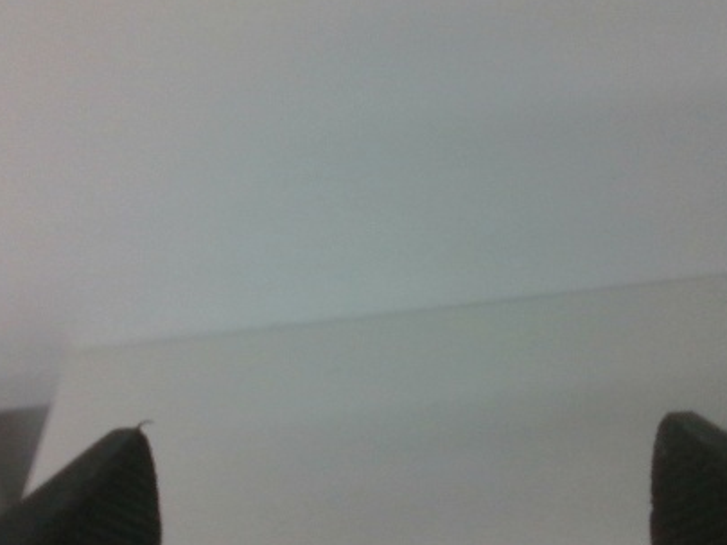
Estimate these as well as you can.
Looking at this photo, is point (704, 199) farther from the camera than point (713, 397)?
yes

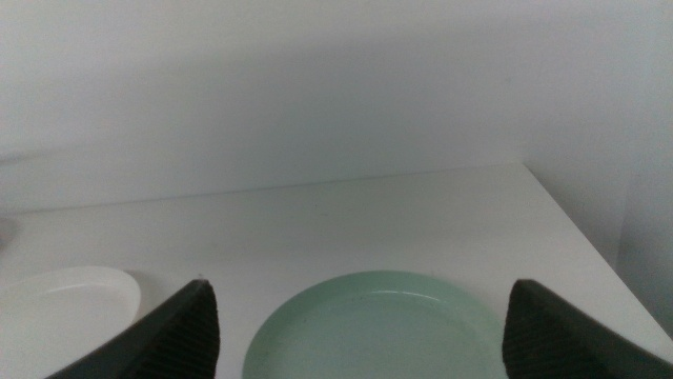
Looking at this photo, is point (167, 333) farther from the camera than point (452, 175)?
no

